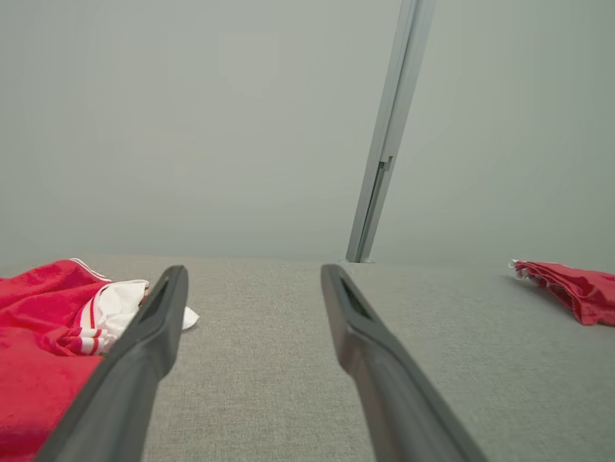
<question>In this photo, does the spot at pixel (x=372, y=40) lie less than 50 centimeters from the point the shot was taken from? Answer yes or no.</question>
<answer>No.</answer>
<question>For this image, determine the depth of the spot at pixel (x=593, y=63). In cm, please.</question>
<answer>83.1</answer>
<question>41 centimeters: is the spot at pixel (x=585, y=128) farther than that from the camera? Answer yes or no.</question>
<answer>Yes.</answer>
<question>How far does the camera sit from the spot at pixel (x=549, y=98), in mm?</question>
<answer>840</answer>
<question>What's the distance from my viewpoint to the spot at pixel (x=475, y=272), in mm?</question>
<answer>578</answer>
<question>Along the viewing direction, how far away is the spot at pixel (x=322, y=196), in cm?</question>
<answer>79.4</answer>
